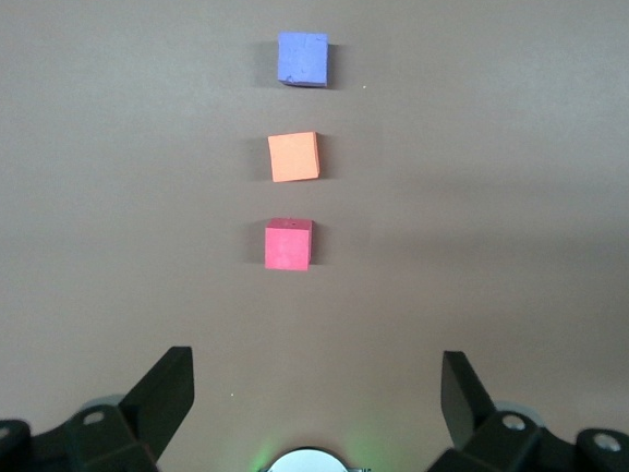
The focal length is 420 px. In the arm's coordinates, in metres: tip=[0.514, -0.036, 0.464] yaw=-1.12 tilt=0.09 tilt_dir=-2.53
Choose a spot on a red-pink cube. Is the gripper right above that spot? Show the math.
Red-pink cube: pixel (289, 237)
Going straight down, the gripper lands at: (333, 202)
Gap right in the image ≈ -0.060 m
Gap up in the image ≈ -0.037 m
Image right, in the arm's axes = (cos(yaw), sin(yaw)) = (cos(-1.12), sin(-1.12)) = (0.436, -0.900)
Image up, in the arm's axes = (-sin(yaw), cos(yaw)) = (0.900, 0.436)
Move = gap right * image right + gap up * image up = -0.060 * (0.436, -0.900) + (-0.037) * (0.900, 0.436) = (-0.059, 0.038) m
Goal = tip + move = (0.514, -0.036) + (-0.059, 0.038) = (0.455, 0.002) m
Distance to move = sqrt((-0.059)^2 + 0.038^2) = 0.070 m
Lined up (within 0.02 m)? 0.070 >= 0.02, so no
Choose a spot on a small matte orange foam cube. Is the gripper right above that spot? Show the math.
Small matte orange foam cube: pixel (293, 150)
Going straight down, the gripper lands at: (333, 202)
Gap right in the image ≈ -0.048 m
Gap up in the image ≈ 0.079 m
Image right, in the arm's axes = (cos(yaw), sin(yaw)) = (cos(-1.12), sin(-1.12)) = (0.436, -0.900)
Image up, in the arm's axes = (-sin(yaw), cos(yaw)) = (0.900, 0.436)
Move = gap right * image right + gap up * image up = -0.048 * (0.436, -0.900) + 0.079 * (0.900, 0.436) = (0.050, 0.078) m
Goal = tip + move = (0.514, -0.036) + (0.050, 0.078) = (0.564, 0.042) m
Distance to move = sqrt(0.050^2 + 0.078^2) = 0.093 m
Lined up (within 0.02 m)? 0.093 >= 0.02, so no
